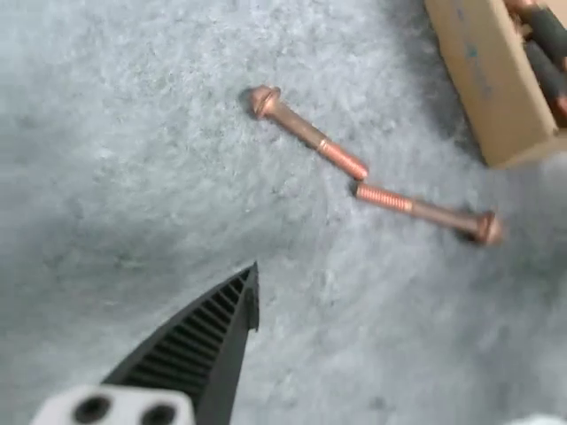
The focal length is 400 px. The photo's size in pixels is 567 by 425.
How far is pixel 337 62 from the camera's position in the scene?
23.9cm

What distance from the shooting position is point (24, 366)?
0.205 metres

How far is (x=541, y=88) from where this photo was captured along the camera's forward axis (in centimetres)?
21.2

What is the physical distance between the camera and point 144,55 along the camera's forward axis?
0.805 ft

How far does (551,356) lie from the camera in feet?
0.645

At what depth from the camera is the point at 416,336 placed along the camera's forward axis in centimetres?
20.2

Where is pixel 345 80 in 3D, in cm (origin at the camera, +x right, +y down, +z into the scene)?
(3.6, -7.8, 23.6)

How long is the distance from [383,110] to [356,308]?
0.113m

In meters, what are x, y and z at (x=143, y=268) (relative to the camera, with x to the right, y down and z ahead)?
(-0.076, 0.030, 0.215)

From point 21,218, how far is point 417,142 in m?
0.226

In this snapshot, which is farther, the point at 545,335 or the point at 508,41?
the point at 545,335

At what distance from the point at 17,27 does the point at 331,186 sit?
0.740ft

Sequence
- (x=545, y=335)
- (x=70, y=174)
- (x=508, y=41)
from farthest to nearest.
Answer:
(x=70, y=174), (x=545, y=335), (x=508, y=41)

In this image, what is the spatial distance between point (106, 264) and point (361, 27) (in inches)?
7.96

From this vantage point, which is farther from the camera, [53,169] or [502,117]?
[53,169]

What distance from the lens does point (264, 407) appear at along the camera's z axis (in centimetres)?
19.6

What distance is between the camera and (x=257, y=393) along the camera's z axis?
198 mm

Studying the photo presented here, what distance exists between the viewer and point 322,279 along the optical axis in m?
0.210

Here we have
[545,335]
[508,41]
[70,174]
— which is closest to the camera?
[508,41]

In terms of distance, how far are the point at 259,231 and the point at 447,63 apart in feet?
0.478

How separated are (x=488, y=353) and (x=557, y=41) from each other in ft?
0.562

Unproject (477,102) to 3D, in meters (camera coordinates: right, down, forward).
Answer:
(0.102, -0.058, 0.213)

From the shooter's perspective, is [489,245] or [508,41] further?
[489,245]
